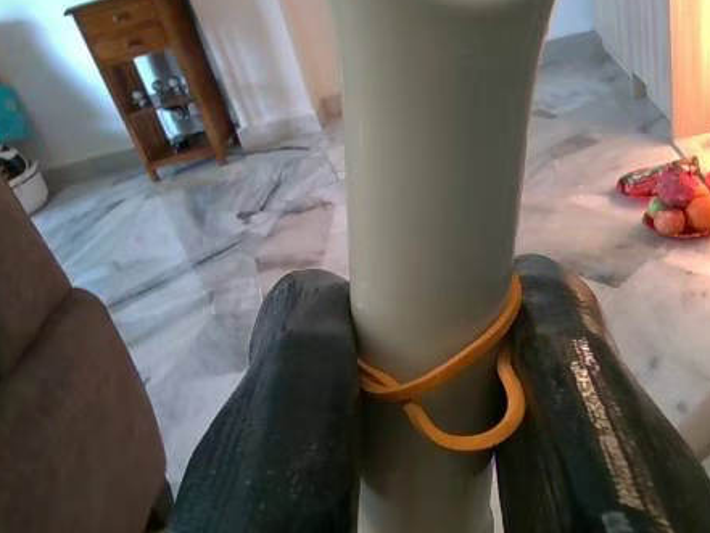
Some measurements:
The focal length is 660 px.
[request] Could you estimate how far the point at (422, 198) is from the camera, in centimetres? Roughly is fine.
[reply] 7 centimetres
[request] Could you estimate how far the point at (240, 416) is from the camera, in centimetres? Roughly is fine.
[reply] 6 centimetres
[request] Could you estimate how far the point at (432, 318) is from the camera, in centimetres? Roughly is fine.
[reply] 7 centimetres
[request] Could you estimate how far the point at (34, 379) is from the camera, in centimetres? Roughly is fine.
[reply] 83 centimetres
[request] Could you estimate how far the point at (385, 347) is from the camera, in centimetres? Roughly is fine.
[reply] 8 centimetres
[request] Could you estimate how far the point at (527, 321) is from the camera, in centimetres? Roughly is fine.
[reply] 7 centimetres
